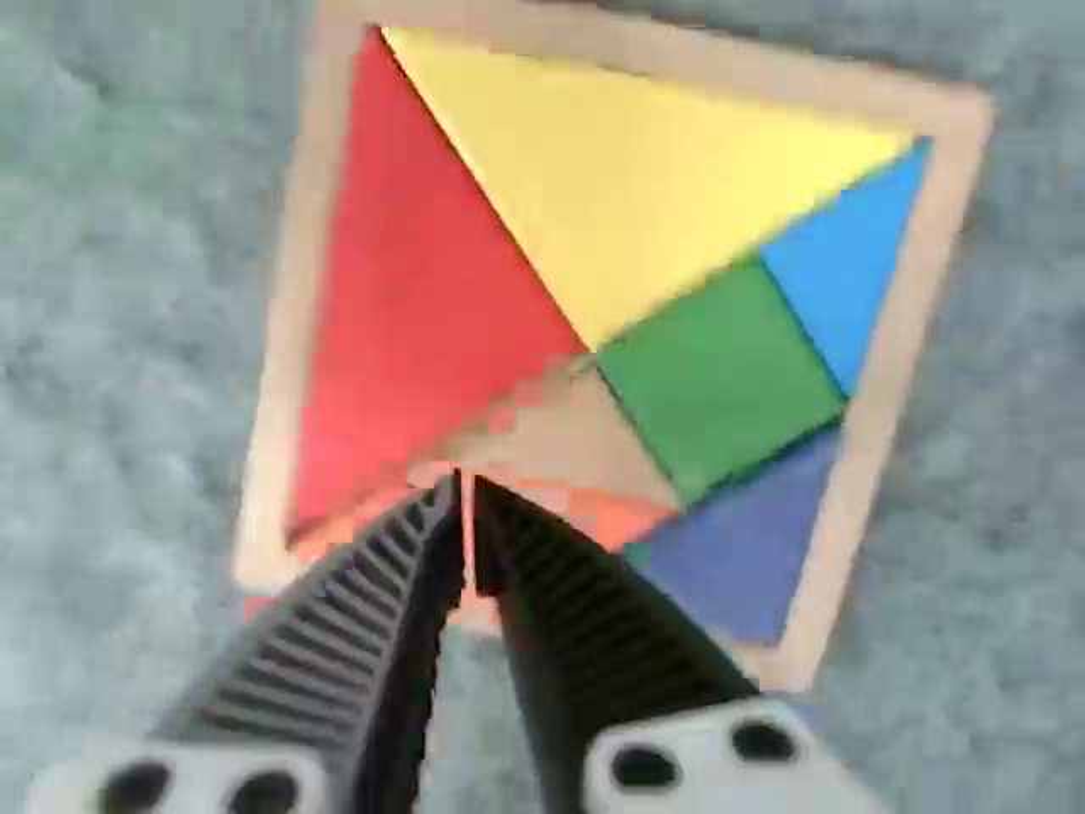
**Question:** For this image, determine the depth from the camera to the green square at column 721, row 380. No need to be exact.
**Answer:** 15 centimeters

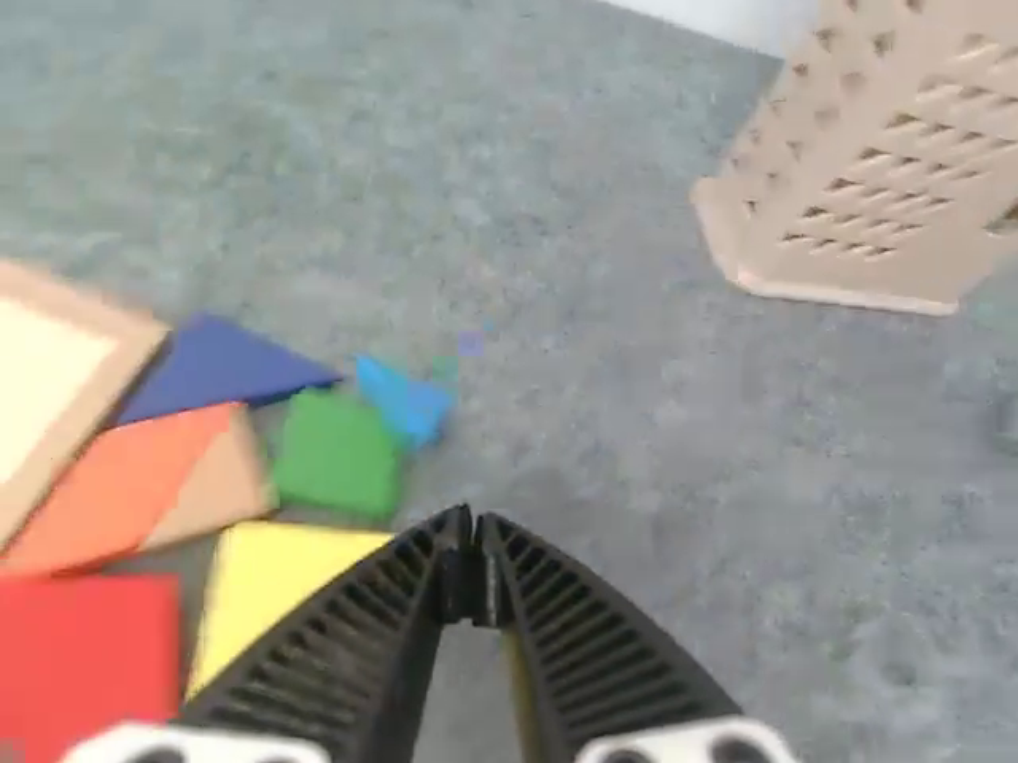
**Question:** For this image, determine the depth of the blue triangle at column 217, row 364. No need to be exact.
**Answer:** 22 centimeters

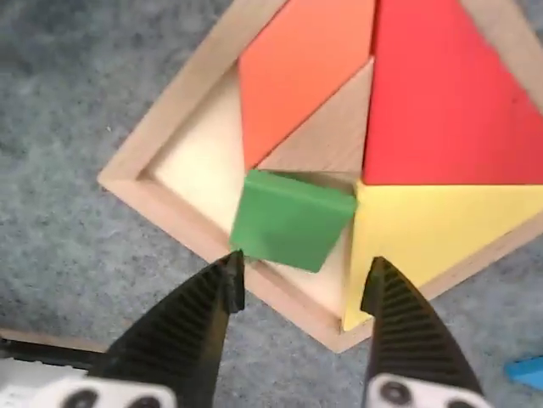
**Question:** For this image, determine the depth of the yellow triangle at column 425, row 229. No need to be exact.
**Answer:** 13 centimeters

